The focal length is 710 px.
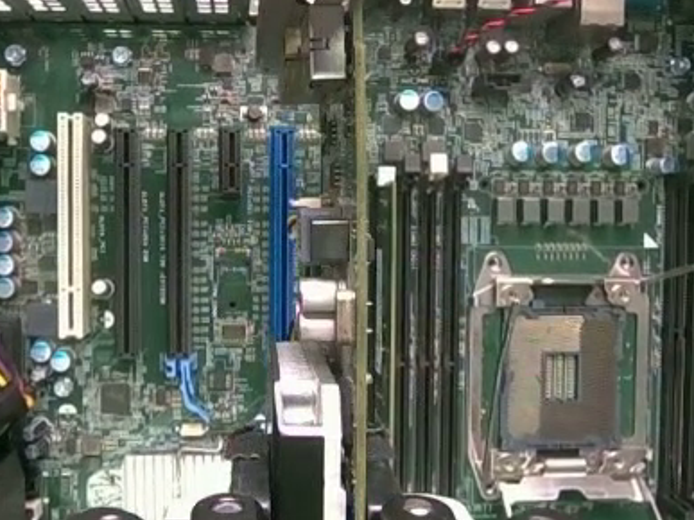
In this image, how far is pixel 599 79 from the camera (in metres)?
0.302

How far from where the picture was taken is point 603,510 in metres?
0.313

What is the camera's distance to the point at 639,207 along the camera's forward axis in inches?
12.09

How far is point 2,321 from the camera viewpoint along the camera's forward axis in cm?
25.3

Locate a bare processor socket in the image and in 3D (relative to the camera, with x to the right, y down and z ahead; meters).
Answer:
(563, 377), at (0.089, 0.048, 0.305)

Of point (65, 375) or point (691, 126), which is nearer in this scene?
point (65, 375)

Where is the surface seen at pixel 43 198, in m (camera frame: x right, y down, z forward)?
(-0.118, -0.024, 0.263)

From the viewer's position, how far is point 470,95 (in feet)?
0.959

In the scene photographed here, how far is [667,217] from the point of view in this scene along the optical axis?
0.307 metres

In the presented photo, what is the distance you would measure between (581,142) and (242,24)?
146mm

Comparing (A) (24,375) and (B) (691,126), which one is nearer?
(A) (24,375)

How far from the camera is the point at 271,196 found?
279 mm

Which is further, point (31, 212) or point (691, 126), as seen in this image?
point (691, 126)

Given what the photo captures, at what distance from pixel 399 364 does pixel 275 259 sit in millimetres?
66

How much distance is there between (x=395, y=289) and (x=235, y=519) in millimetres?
186

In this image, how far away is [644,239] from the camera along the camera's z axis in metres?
0.308

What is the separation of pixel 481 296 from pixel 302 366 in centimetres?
16.6

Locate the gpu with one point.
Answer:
(359, 253)

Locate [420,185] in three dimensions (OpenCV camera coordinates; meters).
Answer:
(0.028, -0.030, 0.284)

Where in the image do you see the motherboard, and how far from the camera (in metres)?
[216,253], 0.280 metres
